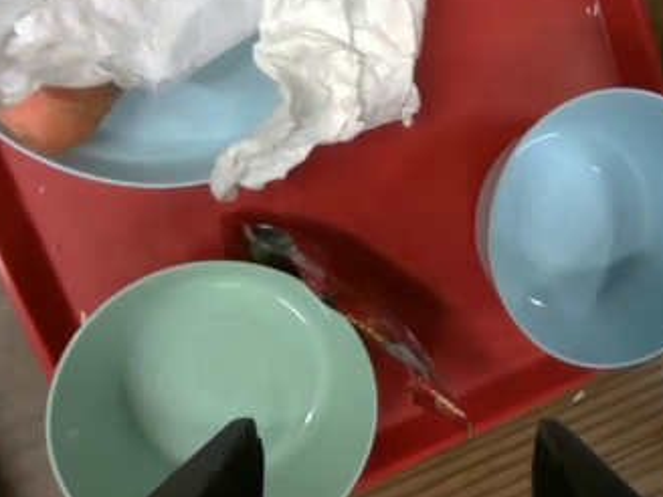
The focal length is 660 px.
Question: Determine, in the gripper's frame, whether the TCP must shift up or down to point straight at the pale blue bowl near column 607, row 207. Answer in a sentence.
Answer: The gripper should go down.

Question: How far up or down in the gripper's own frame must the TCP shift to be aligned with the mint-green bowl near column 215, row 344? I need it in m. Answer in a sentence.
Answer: Move the gripper 0.100 m down.

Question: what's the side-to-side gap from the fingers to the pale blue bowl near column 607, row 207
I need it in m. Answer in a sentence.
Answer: That's 0.101 m right.

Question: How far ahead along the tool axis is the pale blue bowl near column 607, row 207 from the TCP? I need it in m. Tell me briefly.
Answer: Approximately 0.224 m.

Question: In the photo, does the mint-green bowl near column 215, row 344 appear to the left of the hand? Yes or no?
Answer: Yes

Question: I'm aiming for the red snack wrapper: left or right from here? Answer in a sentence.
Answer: The answer is left.

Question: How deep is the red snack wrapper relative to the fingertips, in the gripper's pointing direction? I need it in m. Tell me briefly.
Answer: Estimated 0.163 m.

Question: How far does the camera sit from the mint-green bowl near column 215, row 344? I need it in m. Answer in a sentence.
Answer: Its depth is about 0.283 m.

